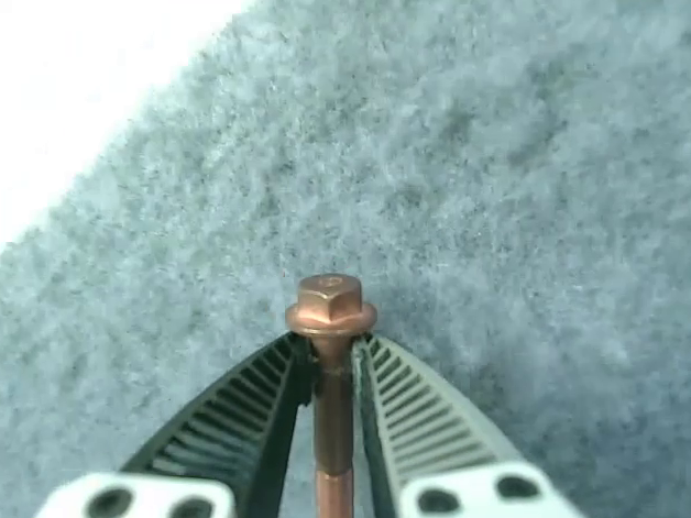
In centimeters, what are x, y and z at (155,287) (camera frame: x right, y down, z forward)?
(-5.5, 0.8, 14.5)

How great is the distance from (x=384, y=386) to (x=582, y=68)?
86 millimetres

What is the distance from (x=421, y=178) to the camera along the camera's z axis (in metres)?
0.126

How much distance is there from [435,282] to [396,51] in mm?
59

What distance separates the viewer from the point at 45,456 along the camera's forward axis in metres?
0.162

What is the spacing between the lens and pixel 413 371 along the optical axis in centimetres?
10.0

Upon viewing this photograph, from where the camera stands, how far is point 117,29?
135 millimetres

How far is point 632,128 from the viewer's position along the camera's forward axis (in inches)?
4.56

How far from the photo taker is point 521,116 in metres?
0.120

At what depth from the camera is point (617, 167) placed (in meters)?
0.118

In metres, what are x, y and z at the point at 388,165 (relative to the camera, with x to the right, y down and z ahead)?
(0.011, -0.024, 0.127)

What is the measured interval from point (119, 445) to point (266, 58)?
124mm

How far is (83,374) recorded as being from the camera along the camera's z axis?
0.154 meters

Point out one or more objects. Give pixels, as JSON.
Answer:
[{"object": "sunlit band", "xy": [84, 73]}]

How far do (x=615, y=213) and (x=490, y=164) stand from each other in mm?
32

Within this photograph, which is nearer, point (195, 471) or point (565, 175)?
point (195, 471)

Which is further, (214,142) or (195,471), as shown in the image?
(214,142)

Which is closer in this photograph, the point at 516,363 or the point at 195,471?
the point at 195,471
